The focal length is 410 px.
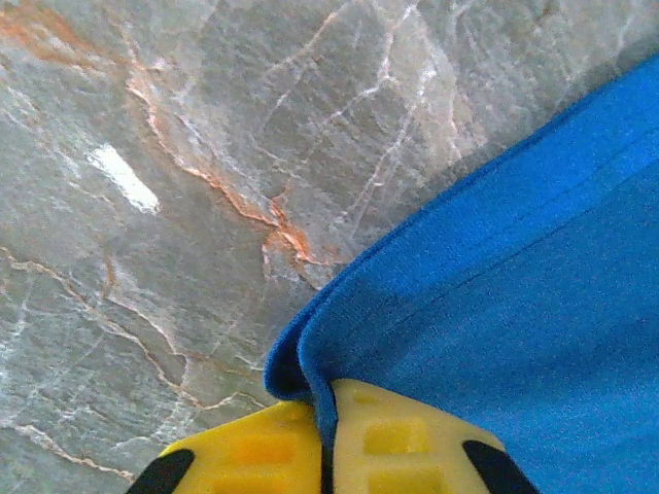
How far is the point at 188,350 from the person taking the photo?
0.084 m

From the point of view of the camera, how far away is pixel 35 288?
7.6cm

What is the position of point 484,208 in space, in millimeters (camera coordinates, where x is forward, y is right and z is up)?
(73, 29, 7)

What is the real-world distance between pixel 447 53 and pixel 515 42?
0.011m

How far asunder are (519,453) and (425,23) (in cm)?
10.2

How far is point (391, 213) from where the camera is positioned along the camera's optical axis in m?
0.076

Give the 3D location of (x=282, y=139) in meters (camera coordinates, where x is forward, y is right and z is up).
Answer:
(0.069, -0.007, 0.018)

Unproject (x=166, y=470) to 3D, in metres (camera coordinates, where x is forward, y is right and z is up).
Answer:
(0.061, -0.024, -0.034)

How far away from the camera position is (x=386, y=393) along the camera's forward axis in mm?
79

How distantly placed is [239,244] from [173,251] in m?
0.012

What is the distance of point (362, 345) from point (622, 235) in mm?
55

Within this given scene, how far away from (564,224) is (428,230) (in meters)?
0.027

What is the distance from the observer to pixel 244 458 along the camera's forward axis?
0.067 metres

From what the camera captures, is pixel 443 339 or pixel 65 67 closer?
pixel 65 67

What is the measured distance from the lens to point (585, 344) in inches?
3.45

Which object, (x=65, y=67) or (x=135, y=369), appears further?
(x=135, y=369)

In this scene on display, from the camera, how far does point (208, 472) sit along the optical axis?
0.197 ft

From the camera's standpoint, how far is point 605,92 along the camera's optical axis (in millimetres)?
67

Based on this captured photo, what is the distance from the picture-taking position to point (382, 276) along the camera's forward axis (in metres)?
0.077

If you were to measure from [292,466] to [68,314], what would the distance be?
2.07 inches
